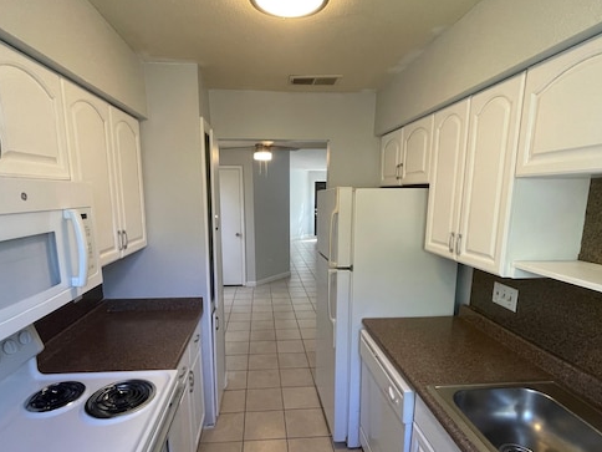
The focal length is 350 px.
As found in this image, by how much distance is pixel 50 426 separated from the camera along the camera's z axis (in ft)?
3.46

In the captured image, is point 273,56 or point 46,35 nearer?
point 46,35

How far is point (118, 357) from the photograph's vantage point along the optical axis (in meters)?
1.55

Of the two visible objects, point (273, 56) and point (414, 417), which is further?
point (273, 56)

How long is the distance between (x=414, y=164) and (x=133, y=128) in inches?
67.4

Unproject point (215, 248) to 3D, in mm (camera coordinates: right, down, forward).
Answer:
(-634, 172, 2541)

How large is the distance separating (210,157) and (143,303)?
3.59 feet

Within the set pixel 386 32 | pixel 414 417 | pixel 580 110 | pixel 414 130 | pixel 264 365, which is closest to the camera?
pixel 580 110

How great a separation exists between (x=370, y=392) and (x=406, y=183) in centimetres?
134

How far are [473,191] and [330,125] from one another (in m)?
1.55

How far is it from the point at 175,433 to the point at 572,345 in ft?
5.60

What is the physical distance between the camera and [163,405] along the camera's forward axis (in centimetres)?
122

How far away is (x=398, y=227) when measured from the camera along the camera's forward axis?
2.11m

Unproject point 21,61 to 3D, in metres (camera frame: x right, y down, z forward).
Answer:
(-0.90, -0.52, 1.12)

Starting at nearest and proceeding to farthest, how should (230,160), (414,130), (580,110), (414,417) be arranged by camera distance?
(580,110), (414,417), (414,130), (230,160)

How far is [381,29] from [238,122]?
1352 millimetres

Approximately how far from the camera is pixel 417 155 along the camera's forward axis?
2.22 metres

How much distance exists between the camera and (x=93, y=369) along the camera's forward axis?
1444 mm

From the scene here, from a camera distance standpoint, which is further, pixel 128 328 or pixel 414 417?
pixel 128 328

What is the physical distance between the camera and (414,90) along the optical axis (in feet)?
7.22

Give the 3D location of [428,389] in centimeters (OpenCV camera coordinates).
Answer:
(51, 66, 138)

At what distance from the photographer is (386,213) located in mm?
2089

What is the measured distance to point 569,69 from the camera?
1160mm
